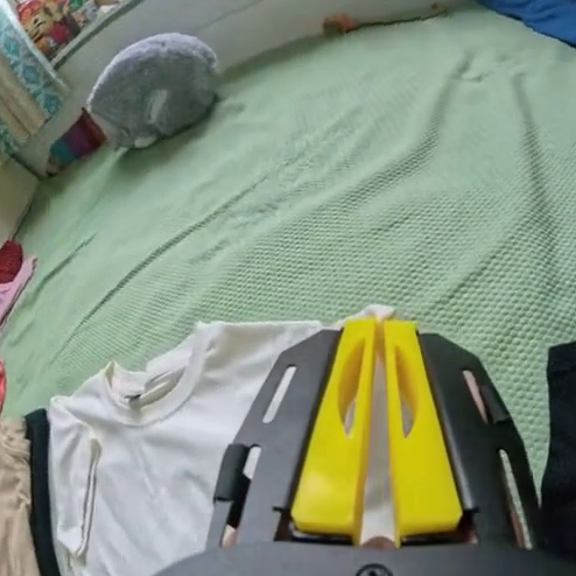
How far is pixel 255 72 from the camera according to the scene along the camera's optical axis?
91.5 centimetres

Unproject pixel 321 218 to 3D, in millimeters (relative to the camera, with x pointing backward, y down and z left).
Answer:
(-387, -83, -37)

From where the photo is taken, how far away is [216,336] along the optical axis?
345 mm

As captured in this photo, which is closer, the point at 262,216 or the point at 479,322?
the point at 479,322

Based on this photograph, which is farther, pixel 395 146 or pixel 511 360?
pixel 395 146

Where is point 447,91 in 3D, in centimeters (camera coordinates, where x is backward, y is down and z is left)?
(-45.7, -34.4, -24.1)

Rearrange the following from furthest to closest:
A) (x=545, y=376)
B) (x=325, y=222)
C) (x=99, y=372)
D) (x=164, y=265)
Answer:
(x=164, y=265) → (x=99, y=372) → (x=325, y=222) → (x=545, y=376)

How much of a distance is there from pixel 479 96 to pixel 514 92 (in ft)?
0.20

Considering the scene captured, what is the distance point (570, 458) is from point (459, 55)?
29.08 inches

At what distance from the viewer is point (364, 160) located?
430 millimetres

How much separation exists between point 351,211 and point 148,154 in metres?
0.75

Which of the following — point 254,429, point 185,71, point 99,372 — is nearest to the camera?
point 254,429

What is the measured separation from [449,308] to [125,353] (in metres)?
0.42

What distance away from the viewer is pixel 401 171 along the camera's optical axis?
382mm

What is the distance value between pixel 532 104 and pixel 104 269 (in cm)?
78.5

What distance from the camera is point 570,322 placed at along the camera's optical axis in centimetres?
19.9

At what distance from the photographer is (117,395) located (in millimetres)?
392

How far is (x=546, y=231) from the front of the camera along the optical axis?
0.25m

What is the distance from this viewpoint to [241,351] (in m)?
0.34

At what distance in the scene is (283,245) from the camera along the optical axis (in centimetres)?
39.0

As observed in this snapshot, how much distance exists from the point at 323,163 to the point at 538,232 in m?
0.32

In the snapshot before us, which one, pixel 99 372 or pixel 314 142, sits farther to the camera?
pixel 314 142

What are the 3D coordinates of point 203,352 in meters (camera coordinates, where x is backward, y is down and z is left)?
(-0.350, 0.066, 0.093)
